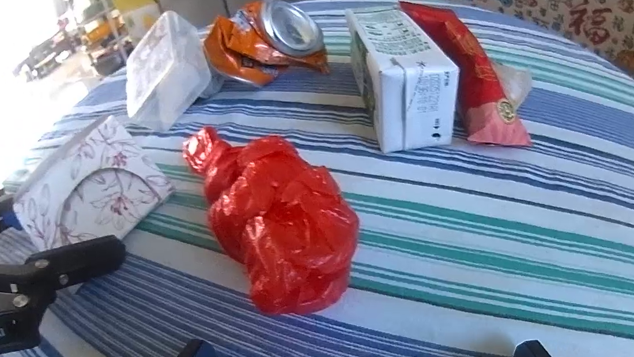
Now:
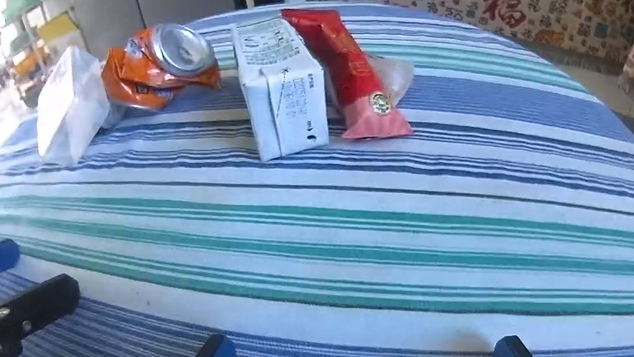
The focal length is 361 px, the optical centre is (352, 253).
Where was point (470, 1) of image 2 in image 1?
[556, 13]
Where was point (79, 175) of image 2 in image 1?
[169, 141]
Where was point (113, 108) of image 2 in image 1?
[214, 78]
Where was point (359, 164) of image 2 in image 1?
[480, 168]
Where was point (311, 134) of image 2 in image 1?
[436, 132]
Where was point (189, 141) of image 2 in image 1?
[298, 122]
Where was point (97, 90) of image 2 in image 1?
[196, 59]
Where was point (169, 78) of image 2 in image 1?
[277, 55]
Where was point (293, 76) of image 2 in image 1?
[430, 72]
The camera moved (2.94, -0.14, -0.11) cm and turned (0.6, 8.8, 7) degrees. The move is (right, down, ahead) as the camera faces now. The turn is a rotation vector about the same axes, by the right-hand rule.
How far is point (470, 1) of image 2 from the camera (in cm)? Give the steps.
In image 1: (556, 13)
Lens distortion: too large to triangulate
Depth by eye ≈ 74.4 cm
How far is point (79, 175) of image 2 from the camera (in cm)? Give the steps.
In image 1: (169, 141)
Lens distortion: too large to triangulate
Depth by eye ≈ 20.1 cm
